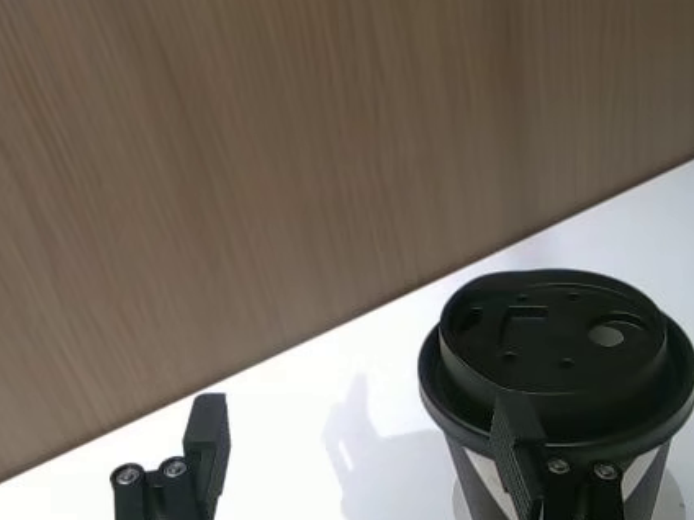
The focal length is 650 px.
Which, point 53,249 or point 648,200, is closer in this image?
point 53,249

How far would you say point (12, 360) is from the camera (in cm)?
35.6

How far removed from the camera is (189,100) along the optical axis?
330 millimetres

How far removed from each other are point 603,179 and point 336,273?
9.06 inches

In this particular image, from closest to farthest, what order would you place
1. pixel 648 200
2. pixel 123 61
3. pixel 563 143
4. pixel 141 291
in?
pixel 123 61
pixel 141 291
pixel 563 143
pixel 648 200

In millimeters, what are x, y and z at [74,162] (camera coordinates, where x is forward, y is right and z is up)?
(321, -136, 48)

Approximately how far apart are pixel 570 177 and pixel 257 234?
0.799 ft

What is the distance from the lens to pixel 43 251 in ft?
1.098

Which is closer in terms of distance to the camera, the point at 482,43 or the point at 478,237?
the point at 482,43

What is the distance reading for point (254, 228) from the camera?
38.3cm

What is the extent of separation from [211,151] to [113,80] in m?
0.061

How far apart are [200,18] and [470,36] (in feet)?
0.514

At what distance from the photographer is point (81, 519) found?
359 mm

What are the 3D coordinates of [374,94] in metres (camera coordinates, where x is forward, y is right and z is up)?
(0.372, 0.015, 0.094)

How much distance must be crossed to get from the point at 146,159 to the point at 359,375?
0.616ft

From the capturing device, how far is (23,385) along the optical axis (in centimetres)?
36.7

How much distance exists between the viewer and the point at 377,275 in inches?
17.72

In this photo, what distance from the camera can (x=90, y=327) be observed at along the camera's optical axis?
36.9 centimetres

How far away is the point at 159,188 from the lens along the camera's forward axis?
34.5cm

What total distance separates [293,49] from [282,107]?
0.099ft

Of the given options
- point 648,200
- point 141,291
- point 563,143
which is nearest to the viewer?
point 141,291

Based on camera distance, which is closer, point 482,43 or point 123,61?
point 123,61

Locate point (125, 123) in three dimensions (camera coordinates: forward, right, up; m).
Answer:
(0.322, -0.110, 0.068)
